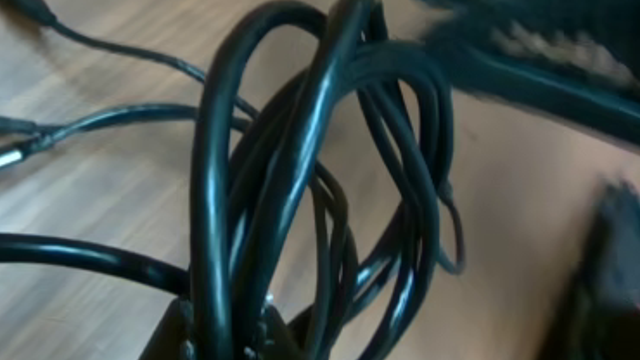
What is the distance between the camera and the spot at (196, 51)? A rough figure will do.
31 cm.
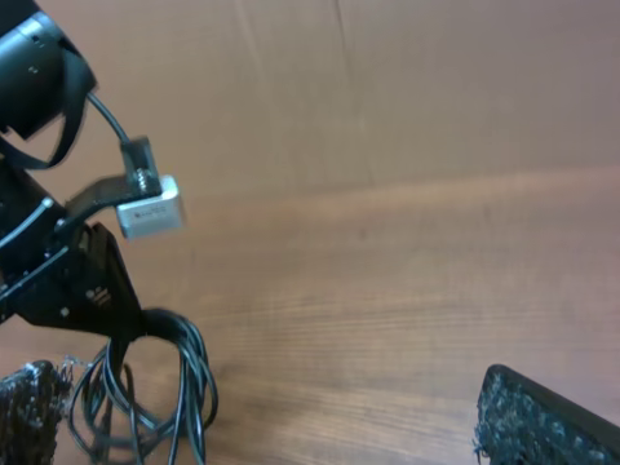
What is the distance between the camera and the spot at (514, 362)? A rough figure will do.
39 cm.
